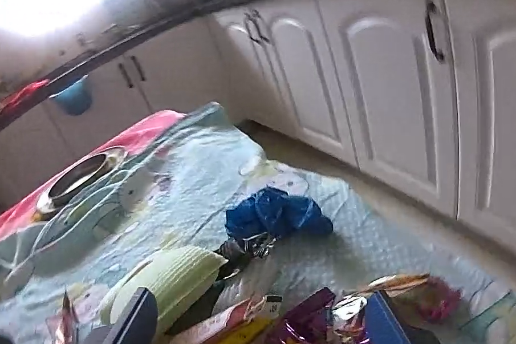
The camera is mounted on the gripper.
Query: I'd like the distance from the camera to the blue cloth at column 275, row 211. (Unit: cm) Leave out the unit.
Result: 28.9
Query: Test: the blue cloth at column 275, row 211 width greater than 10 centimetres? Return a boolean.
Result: false
